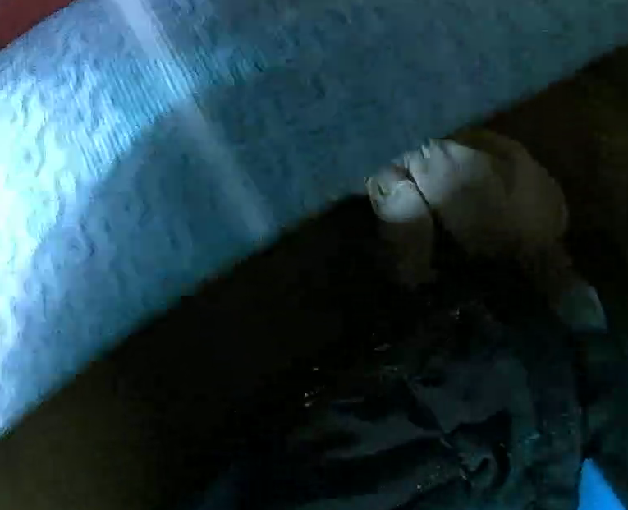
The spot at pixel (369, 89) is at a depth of 7.8cm.
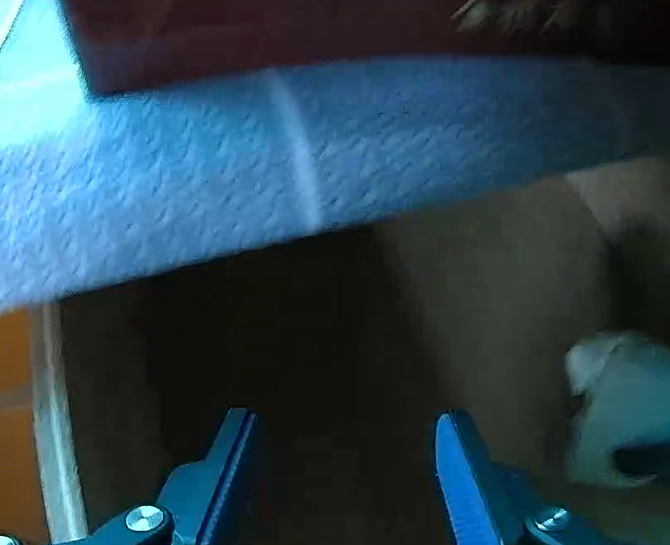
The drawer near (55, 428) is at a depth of 14.4cm.
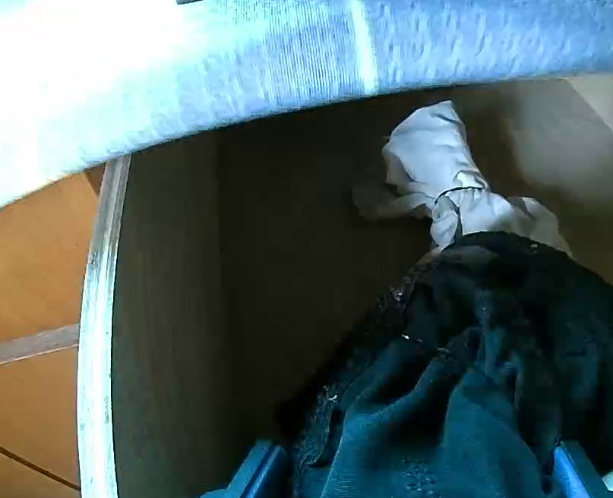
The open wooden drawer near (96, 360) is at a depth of 11.5cm.
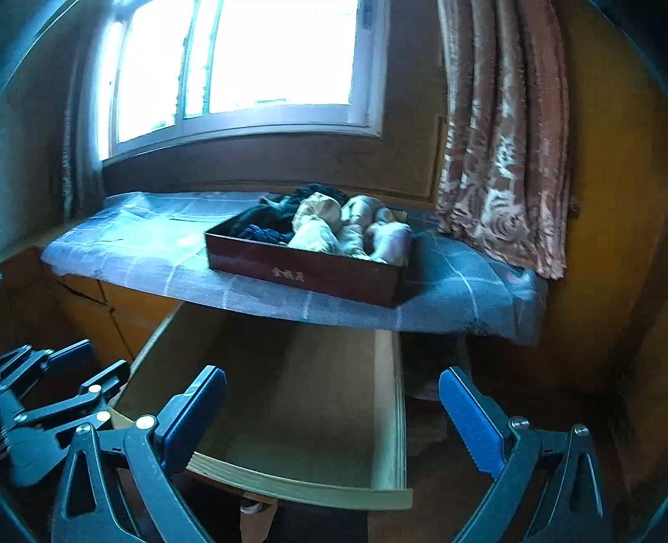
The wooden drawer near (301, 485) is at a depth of 16.5cm.
